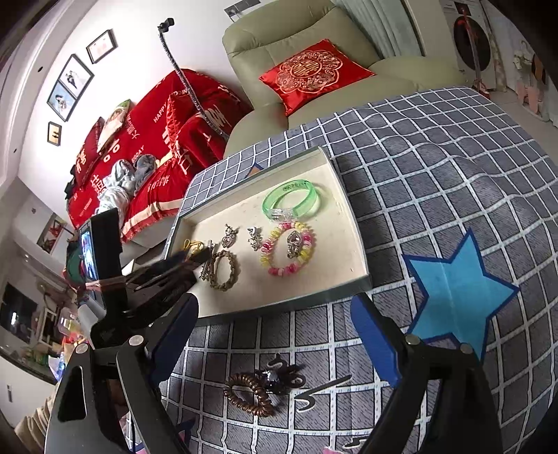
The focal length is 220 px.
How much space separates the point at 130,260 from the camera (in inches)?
58.13

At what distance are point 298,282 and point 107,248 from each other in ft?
0.62

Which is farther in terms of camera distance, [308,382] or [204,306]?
[204,306]

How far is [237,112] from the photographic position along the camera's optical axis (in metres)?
1.22

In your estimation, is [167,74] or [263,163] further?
[167,74]

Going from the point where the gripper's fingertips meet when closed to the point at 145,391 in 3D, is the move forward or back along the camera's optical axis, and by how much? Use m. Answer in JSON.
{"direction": "back", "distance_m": 0.086}

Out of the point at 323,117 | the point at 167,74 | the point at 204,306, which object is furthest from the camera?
the point at 167,74

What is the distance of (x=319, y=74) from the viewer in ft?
2.19

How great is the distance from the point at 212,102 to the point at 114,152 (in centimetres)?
105.0

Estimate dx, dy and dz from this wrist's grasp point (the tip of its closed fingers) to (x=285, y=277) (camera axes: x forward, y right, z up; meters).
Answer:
(0.104, 0.012, -0.006)

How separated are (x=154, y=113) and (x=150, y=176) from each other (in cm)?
50.3

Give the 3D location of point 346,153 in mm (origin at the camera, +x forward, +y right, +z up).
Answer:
(297, 112, 129)

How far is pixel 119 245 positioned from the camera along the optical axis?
148 mm

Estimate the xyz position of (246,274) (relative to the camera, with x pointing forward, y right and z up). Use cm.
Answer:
(26.5, -3.4, -4.5)

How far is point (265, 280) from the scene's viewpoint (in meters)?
0.24

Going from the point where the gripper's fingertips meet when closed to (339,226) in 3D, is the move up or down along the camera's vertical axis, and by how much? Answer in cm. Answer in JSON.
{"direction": "up", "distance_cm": 5.0}

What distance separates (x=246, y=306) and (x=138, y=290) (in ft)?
0.40

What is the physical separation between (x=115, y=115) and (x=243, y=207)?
5.897ft

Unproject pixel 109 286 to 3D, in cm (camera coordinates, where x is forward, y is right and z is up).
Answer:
(13.6, -13.5, -4.0)

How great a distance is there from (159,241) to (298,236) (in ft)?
4.56

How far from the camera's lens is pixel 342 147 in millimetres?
309

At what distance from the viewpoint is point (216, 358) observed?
0.22m

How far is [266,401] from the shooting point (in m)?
0.15

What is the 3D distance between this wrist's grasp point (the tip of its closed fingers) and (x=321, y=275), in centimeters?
9.7

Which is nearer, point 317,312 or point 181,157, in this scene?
point 317,312

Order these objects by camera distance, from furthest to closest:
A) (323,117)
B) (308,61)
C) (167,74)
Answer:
(167,74), (308,61), (323,117)

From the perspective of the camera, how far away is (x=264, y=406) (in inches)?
5.97
